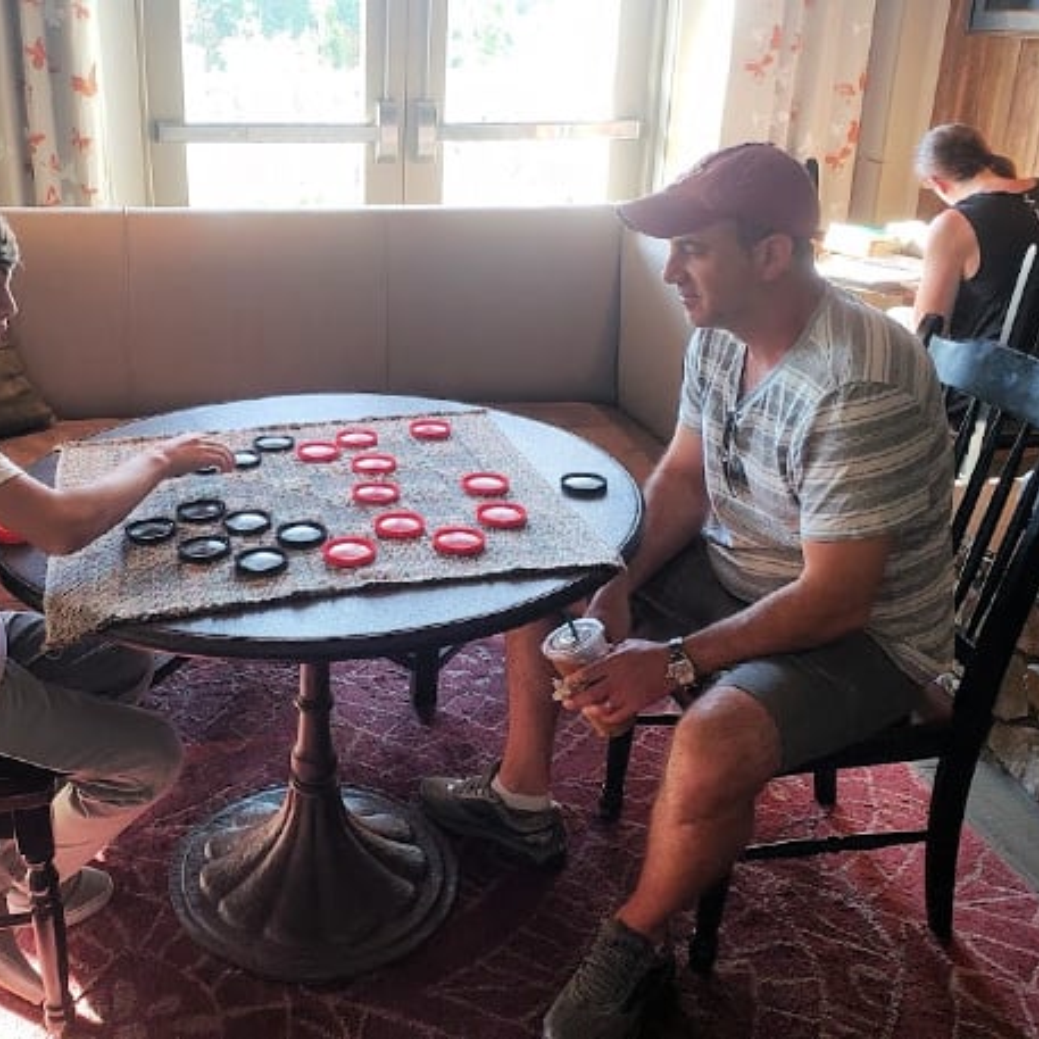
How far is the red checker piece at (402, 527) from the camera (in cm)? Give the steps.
Endpoints: (373, 525), (425, 525)
True size ≈ 6.6 cm
Apparent size = 425 − 373 = 52 px
Focal length ≈ 1260 px
Depth = focal length × true size / apparent size = 1260 × 6.6 / 52 = 159.9 cm
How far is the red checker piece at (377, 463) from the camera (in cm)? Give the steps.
Endpoints: (350, 464), (397, 464)
True size ≈ 6.8 cm
Apparent size = 397 − 350 = 47 px
Depth = focal length × true size / apparent size = 1260 × 6.8 / 47 = 182.3 cm
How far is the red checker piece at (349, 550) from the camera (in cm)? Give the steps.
Endpoints: (322, 554), (376, 551)
True size ≈ 6.6 cm
Apparent size = √((376 − 322)² + (554 − 551)²) = 54 px
Depth = focal length × true size / apparent size = 1260 × 6.6 / 54 = 154.0 cm
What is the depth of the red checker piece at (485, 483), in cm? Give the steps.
Endpoints: (461, 485), (510, 485)
True size ≈ 6.7 cm
Apparent size = 510 − 461 = 49 px
Depth = focal length × true size / apparent size = 1260 × 6.7 / 49 = 172.3 cm
